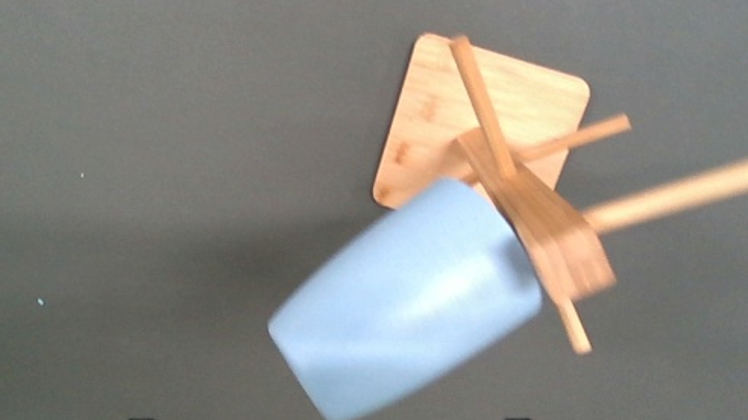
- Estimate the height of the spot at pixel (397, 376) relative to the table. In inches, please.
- Measured up from the table, the spot at pixel (397, 376) is at 13.2 inches.
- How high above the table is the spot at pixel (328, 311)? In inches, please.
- The spot at pixel (328, 311) is 12.9 inches above the table.
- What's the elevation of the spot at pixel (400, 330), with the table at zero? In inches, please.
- Measured up from the table, the spot at pixel (400, 330) is at 13.2 inches.
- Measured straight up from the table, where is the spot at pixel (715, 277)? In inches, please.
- Measured up from the table, the spot at pixel (715, 277) is at 0.0 inches.
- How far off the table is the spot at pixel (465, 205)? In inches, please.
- Relative to the table, the height of the spot at pixel (465, 205) is 12.0 inches.
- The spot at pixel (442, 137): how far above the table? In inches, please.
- The spot at pixel (442, 137) is 0.6 inches above the table.
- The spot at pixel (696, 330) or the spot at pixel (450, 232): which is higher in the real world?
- The one that's higher is the spot at pixel (450, 232).
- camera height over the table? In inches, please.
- The lens's height over the table is 21.9 inches.
